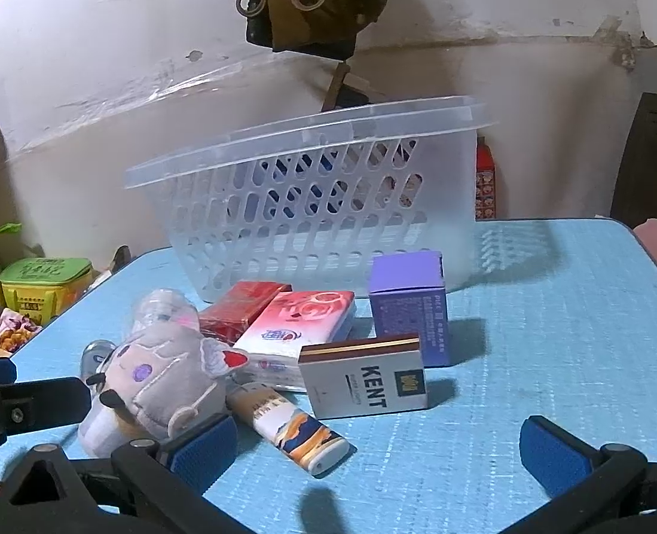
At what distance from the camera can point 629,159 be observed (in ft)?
3.25

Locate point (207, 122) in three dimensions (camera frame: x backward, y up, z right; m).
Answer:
(-1.016, 0.351, -0.296)

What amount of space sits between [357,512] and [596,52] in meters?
1.25

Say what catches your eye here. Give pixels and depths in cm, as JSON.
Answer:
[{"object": "KENT pack", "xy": [367, 386], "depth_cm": 19.8}, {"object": "purple box", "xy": [409, 302], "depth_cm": 21.1}, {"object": "small tube", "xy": [290, 431], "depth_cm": 19.1}, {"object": "pink tissue pack", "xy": [296, 326], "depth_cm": 24.3}]

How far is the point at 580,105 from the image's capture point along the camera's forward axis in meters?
1.00

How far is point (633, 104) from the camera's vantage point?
3.212ft

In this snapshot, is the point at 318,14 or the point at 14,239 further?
the point at 14,239

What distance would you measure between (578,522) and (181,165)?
0.984ft

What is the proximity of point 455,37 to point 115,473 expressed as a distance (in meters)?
1.12

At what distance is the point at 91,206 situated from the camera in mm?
1078

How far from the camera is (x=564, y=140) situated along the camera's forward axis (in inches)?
40.89

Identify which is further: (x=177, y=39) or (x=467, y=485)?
(x=177, y=39)

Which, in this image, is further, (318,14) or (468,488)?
(318,14)

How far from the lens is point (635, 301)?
24.0 centimetres

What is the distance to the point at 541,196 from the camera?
1.10 metres

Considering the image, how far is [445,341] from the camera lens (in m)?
0.22

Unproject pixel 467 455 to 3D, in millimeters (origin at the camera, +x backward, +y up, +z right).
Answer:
(-169, -79, 57)

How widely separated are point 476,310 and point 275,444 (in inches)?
6.16
